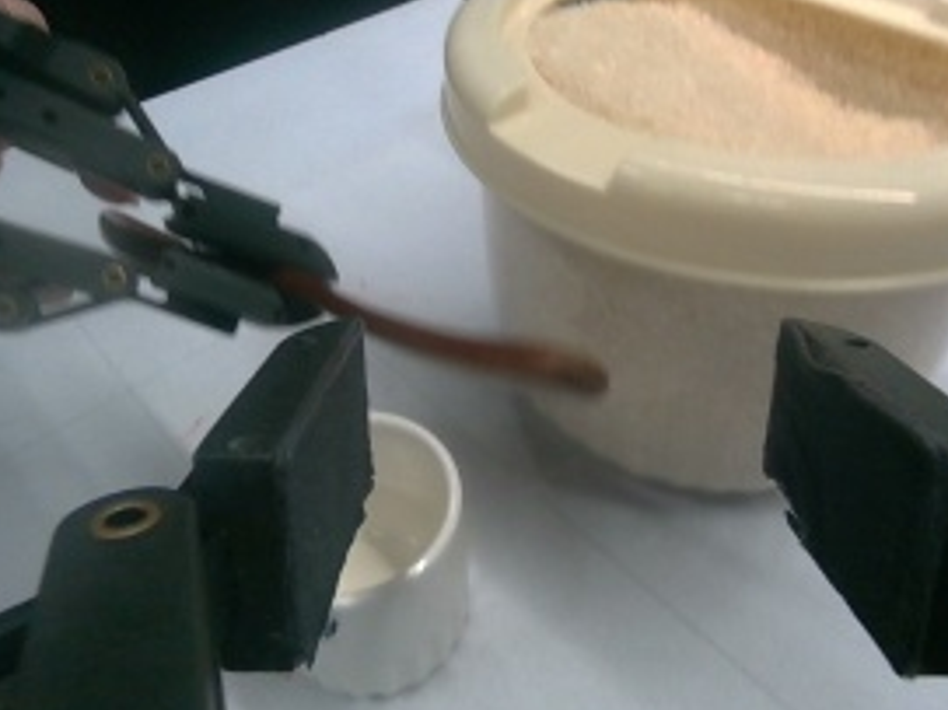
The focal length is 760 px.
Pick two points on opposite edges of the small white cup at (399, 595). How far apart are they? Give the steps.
Actual size ≈ 8.0 cm
Edges: (377, 693), (436, 441)
Size in the image = √((436 − 377)² + (693 − 441)²) = 259 px
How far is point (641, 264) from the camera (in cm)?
18.8
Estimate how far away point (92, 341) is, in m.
0.36
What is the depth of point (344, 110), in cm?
50.8
